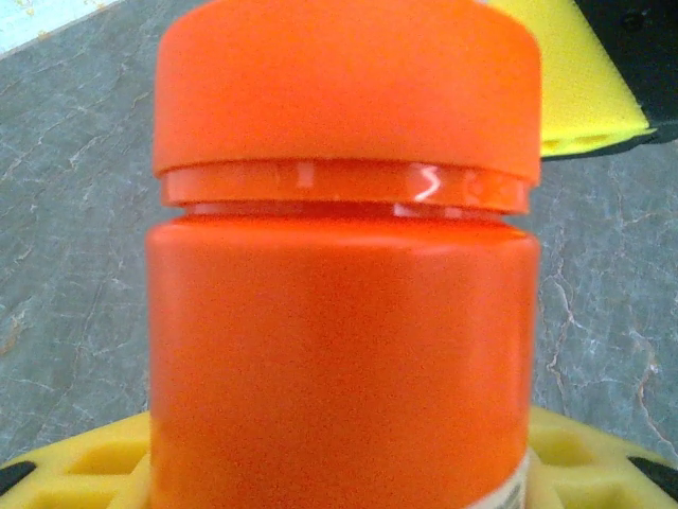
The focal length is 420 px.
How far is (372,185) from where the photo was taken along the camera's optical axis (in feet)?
0.158

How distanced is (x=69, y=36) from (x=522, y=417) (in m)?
0.539

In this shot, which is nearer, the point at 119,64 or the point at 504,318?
the point at 504,318

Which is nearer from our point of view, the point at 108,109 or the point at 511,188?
the point at 511,188

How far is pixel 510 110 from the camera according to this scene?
0.052 metres

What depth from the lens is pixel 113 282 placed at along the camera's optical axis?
11.78 inches

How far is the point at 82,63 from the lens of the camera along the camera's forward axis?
41.0cm

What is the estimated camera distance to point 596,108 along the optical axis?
10.5cm

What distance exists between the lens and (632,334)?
32.3 centimetres

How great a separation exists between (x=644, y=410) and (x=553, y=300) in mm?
95

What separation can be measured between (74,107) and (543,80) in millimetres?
410

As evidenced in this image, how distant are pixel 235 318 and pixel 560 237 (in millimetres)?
381

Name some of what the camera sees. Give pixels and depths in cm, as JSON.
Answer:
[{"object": "orange bottle", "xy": [339, 319], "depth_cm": 4.6}]

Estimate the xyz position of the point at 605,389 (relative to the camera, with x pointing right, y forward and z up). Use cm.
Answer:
(19.6, 29.8, -9.7)

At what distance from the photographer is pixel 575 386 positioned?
0.975 feet

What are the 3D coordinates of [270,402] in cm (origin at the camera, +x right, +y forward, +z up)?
(-0.7, 4.8, -1.7)

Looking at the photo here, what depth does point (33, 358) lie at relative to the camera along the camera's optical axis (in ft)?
0.877

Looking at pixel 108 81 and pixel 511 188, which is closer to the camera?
pixel 511 188
